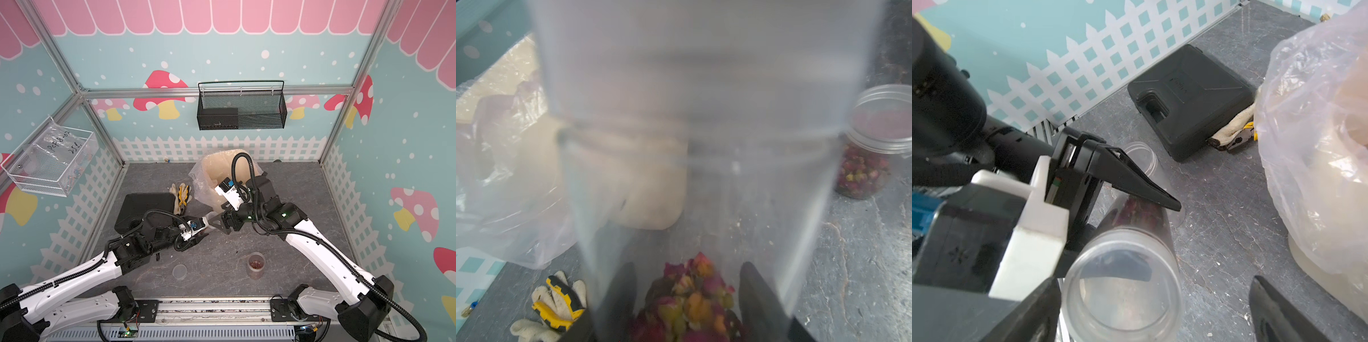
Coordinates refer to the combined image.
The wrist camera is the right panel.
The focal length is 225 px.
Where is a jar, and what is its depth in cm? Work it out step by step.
Location: (1134, 240)
Opposite edges: (1080, 251), (1180, 318)
Apparent size = sqrt((1180 - 1080)^2 + (318 - 251)^2) = 120 px
Real size: about 5.2 cm
Depth = focal length * real size / apparent size = 225 * 5.2 / 120 = 9.8 cm
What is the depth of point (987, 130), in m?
0.172
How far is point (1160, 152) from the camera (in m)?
0.498
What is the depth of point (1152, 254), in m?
0.098
